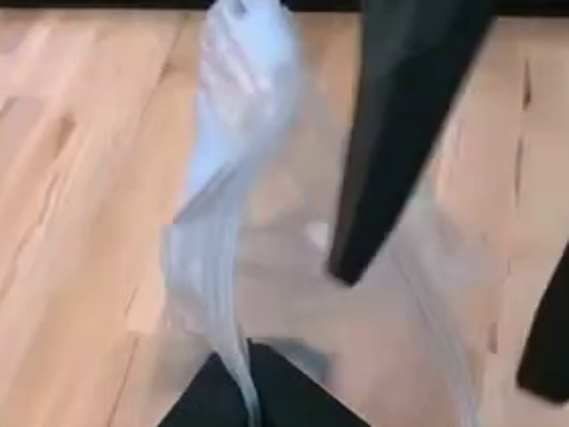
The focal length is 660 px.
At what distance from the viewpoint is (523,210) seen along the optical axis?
17.07 inches

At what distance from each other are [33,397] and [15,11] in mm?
429

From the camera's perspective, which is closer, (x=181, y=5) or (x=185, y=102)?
(x=185, y=102)

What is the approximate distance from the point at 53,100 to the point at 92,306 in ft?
0.71

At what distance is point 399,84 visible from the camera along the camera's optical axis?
0.351 feet

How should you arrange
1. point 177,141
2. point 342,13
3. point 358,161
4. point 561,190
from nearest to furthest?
point 358,161, point 561,190, point 177,141, point 342,13

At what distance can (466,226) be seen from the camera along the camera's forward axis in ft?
1.41

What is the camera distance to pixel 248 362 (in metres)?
0.10

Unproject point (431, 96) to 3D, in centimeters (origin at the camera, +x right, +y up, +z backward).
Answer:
(2.2, 1.8, -10.8)

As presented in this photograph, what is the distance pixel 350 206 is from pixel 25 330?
34.5 cm

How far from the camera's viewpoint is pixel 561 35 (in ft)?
1.76

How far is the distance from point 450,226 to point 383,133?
1.088 ft

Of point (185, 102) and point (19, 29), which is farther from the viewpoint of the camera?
point (19, 29)

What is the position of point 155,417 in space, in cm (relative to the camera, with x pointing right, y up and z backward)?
(-7.3, -11.5, -35.6)

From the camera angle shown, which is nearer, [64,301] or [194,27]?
[64,301]

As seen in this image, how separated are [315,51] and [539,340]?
45.1 centimetres

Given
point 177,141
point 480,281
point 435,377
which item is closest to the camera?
point 435,377

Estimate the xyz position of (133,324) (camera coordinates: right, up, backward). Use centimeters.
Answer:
(-9.4, -6.9, -39.7)

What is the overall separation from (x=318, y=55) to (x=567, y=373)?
45.7 centimetres

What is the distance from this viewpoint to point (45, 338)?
0.39 metres

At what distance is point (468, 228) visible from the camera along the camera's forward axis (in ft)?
1.40

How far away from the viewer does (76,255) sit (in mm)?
435

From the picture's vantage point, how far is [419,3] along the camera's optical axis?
0.11m
